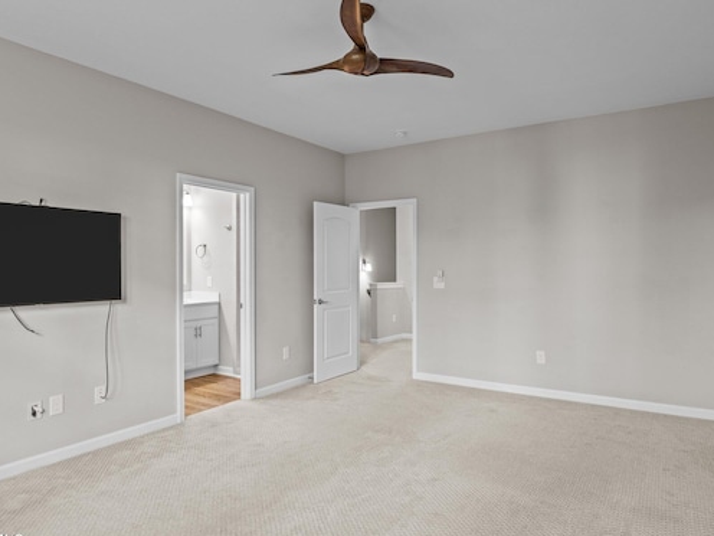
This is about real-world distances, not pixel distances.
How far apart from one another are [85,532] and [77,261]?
1.70 m

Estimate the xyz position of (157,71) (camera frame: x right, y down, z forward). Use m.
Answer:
(-1.41, -1.39, 3.57)

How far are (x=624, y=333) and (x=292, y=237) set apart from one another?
3298 millimetres

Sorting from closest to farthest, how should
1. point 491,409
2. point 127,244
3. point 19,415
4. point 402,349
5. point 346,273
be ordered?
point 19,415
point 127,244
point 491,409
point 346,273
point 402,349

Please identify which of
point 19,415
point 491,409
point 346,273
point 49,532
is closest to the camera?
point 49,532

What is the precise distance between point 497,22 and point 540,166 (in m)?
2.30

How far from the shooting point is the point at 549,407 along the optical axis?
4.58m

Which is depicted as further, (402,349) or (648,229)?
(402,349)

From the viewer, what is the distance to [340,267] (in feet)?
19.2

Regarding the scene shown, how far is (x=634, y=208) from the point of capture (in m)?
4.46

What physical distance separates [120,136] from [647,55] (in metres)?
3.69

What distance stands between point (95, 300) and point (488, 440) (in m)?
2.97

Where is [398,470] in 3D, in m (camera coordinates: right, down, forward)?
(0.26, 1.27, 3.21)

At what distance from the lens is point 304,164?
5543 mm

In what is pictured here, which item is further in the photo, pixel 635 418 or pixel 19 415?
pixel 635 418

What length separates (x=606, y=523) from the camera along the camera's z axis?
101 inches

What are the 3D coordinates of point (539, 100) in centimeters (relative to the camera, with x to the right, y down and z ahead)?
(152, -140, 421)

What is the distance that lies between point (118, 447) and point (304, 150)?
3.40 metres

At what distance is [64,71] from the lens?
3374mm

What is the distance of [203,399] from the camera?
490cm

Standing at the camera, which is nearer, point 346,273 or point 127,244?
point 127,244

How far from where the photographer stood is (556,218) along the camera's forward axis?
4.83 meters

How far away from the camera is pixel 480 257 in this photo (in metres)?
5.26
